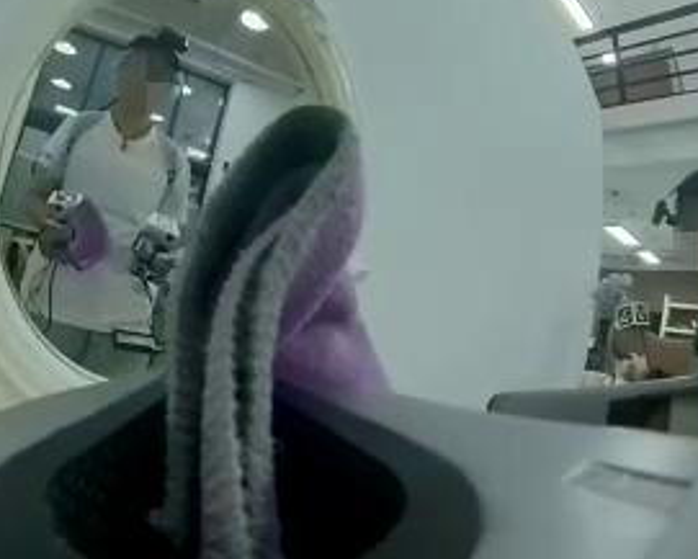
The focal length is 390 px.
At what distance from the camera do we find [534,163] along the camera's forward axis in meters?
1.12

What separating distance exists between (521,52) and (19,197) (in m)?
1.29

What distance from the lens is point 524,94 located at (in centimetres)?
106.8

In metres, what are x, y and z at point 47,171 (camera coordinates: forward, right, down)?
(0.340, -0.337, -0.113)

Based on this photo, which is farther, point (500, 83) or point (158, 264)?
point (500, 83)

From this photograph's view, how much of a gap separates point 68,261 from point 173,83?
274 millimetres

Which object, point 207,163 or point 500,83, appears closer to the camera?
point 207,163

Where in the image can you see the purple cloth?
(274,305)

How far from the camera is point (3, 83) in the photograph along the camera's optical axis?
0.852 feet

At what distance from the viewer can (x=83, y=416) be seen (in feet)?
0.23

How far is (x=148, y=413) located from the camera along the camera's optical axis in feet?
0.24

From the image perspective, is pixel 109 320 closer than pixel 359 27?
Yes

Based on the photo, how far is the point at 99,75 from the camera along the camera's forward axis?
1.172 feet

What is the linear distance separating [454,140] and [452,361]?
470 millimetres

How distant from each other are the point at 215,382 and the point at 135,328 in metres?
0.46

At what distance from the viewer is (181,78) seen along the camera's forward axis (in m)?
0.43

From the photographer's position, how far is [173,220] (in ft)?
1.54

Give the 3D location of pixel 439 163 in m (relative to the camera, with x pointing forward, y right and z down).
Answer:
(0.786, 0.186, -0.222)
